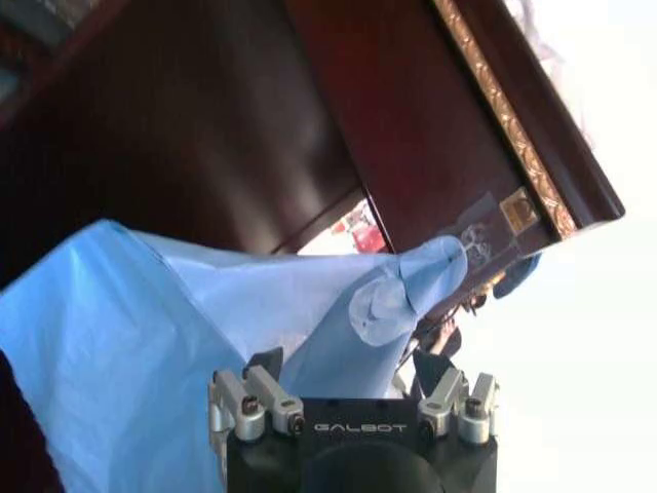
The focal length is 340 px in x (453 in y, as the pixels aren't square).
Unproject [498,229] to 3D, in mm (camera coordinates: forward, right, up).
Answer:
(316, 158, 15)

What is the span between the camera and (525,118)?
309 millimetres

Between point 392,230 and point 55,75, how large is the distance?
1.430 ft

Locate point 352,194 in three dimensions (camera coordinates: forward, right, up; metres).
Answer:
(1.310, 0.078, 0.166)

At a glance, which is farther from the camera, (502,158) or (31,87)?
(31,87)

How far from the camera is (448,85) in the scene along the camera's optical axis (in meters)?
0.338

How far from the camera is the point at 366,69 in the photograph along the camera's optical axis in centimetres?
35.5

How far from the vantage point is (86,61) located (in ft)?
1.352

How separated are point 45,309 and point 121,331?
0.235 ft

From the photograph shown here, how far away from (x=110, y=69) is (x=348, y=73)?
31.6cm

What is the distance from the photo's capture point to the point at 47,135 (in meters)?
0.441

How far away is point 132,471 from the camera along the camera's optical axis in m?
0.332

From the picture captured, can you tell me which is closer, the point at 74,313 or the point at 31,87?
the point at 74,313

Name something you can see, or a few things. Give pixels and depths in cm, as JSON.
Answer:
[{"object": "bag", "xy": [145, 338], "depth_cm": 31.4}]

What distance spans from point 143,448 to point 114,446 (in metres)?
0.028

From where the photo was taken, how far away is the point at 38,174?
462 millimetres

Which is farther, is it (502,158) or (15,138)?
(15,138)

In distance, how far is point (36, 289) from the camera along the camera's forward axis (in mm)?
310
